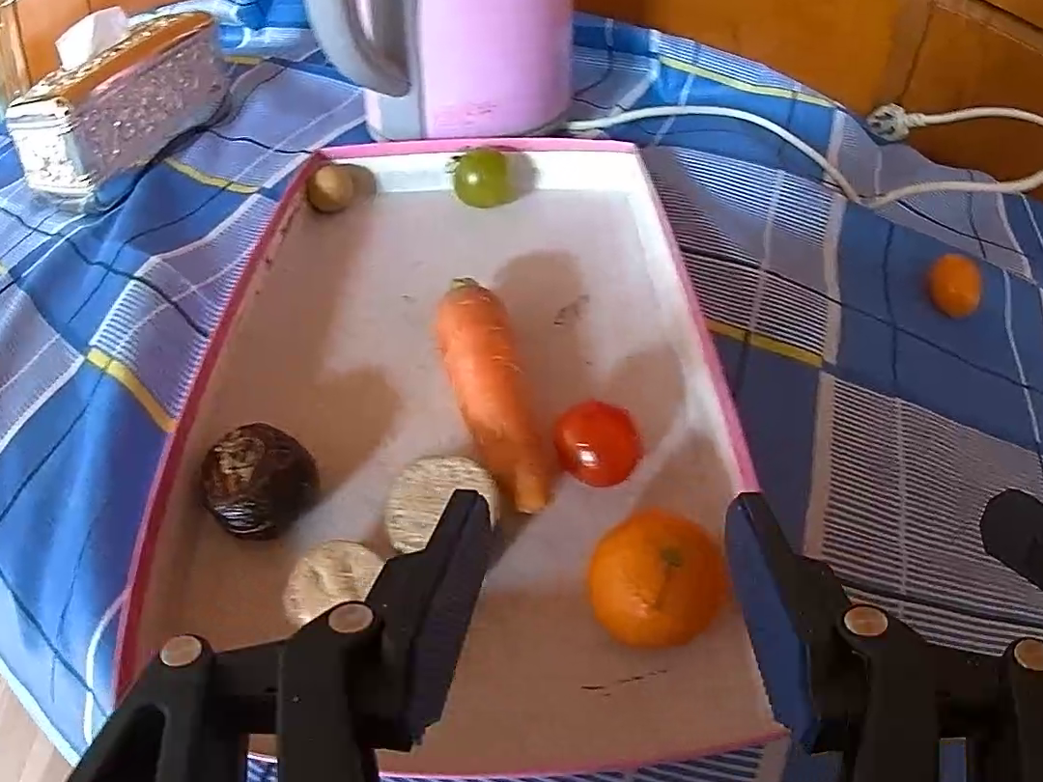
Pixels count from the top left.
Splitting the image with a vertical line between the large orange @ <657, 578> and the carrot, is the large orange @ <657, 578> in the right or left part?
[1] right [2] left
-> [1] right
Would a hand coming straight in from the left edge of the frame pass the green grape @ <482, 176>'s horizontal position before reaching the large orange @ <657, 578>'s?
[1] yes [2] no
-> [1] yes
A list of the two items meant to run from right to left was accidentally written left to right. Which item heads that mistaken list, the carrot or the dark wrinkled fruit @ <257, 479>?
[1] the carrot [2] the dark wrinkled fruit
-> [2] the dark wrinkled fruit
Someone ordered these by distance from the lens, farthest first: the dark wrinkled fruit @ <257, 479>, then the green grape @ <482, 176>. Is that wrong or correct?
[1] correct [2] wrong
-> [2] wrong
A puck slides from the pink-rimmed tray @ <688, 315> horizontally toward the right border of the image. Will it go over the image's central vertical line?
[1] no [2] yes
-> [1] no
